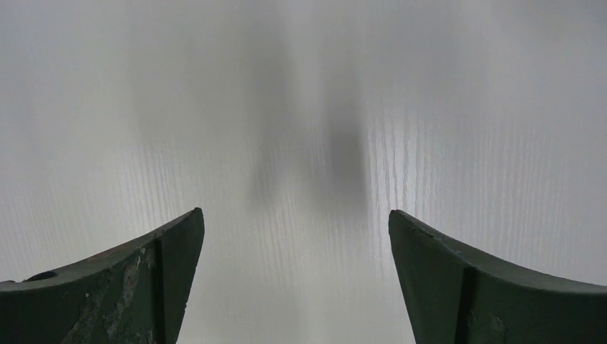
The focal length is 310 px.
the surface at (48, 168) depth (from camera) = 226 millimeters.
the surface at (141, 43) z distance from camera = 208 millimeters.
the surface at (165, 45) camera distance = 207 millimeters.
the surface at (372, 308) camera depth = 228 millimeters.
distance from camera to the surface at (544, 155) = 203 millimeters.
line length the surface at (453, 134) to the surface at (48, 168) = 290 millimeters.
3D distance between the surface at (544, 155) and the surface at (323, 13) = 173 millimeters.
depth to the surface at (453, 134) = 205 millimeters.
